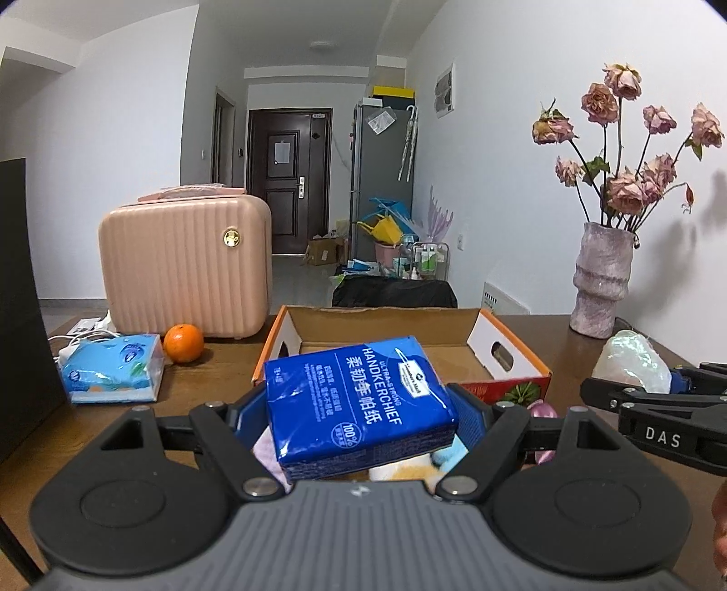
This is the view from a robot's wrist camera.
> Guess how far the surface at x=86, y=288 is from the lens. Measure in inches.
Around 95.8 inches.
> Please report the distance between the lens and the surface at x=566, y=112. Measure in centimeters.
It's 88.7 centimeters away.
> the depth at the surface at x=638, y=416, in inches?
The camera is 4.7 inches from the surface at x=638, y=416.
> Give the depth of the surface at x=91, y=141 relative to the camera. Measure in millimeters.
Around 2008 millimeters.
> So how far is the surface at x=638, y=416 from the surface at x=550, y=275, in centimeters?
Looks like 114.6 centimeters.
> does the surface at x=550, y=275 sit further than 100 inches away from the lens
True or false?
false
